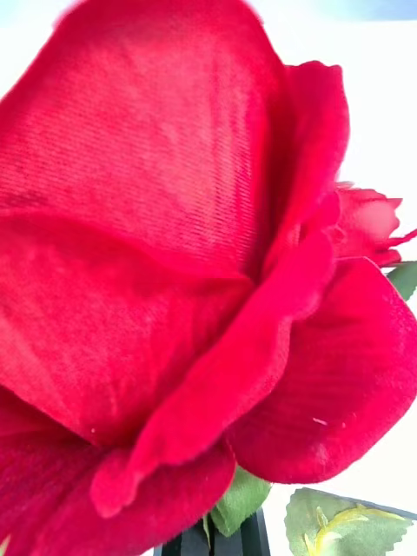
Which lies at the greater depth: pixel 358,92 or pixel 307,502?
pixel 358,92
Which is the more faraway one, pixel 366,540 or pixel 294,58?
pixel 294,58
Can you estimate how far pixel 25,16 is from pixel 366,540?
55.3 cm
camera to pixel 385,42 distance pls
33.7 cm
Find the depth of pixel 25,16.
32.0 cm
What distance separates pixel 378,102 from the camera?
33.0 cm
